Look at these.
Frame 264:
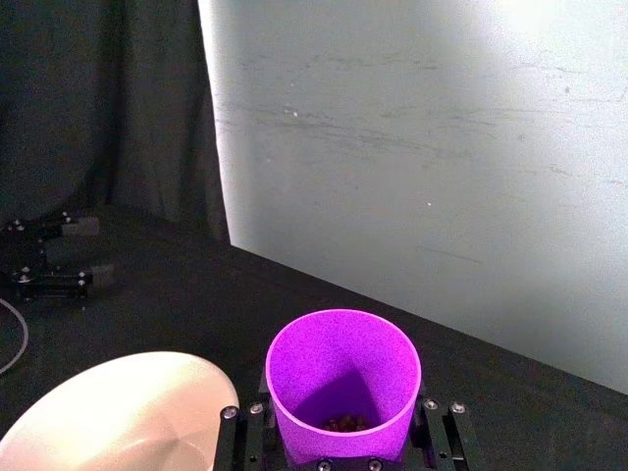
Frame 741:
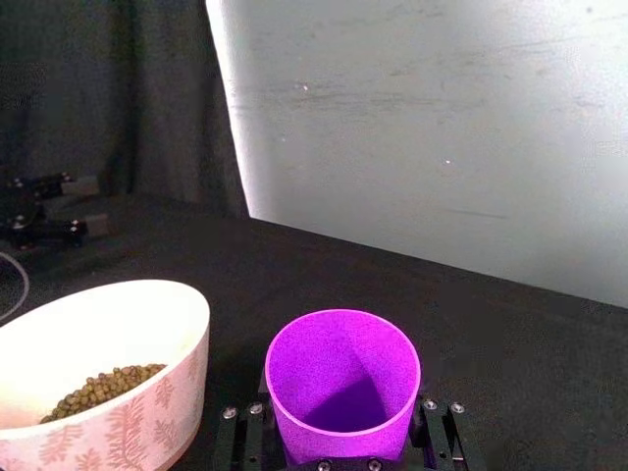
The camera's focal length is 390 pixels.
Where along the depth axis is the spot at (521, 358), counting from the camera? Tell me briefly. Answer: Estimated at 28.3 cm.
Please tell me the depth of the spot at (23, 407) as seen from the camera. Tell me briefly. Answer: 22.9 cm.
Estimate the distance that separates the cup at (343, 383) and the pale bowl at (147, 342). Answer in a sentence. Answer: It comes to 17.6 cm.
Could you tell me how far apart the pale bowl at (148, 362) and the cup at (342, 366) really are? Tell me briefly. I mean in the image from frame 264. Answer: Estimated: 18.6 cm.
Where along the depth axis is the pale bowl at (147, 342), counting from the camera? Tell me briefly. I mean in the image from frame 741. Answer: About 28.1 cm from the camera.
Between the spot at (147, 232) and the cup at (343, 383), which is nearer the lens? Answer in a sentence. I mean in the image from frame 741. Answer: The cup at (343, 383) is nearer.
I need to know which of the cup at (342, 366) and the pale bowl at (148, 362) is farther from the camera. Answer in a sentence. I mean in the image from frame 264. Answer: It's the pale bowl.
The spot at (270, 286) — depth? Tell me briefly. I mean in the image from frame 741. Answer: Close to 41.6 cm.
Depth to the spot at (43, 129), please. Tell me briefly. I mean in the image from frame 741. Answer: 76.6 cm from the camera.
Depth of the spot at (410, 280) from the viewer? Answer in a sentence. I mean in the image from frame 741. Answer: Its depth is about 39.3 cm.
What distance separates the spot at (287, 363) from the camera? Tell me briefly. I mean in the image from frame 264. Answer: About 15.6 cm.
